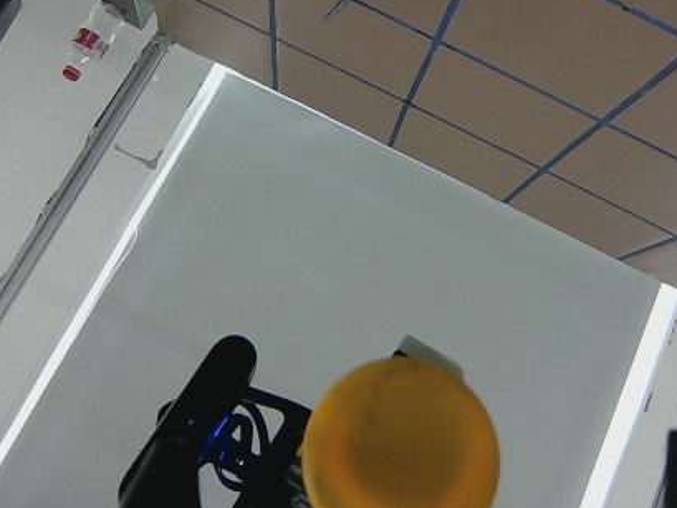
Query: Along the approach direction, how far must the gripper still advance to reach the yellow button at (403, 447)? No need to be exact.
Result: About 4cm
